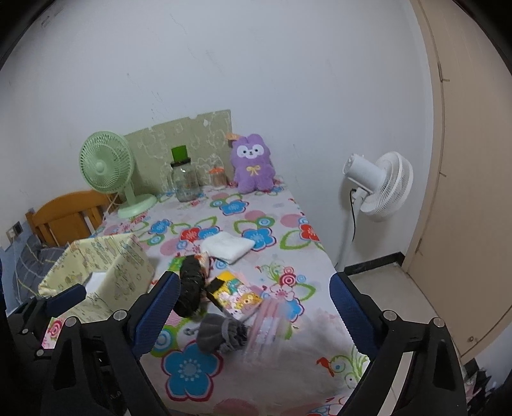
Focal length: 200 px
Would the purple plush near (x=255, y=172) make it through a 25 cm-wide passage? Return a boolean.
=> True
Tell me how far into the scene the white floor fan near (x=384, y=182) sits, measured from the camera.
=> Estimated at 58.5 cm.
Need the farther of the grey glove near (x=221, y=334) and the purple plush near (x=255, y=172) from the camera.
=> That would be the purple plush.
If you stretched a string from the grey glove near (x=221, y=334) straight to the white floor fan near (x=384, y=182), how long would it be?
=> About 68.7 cm.
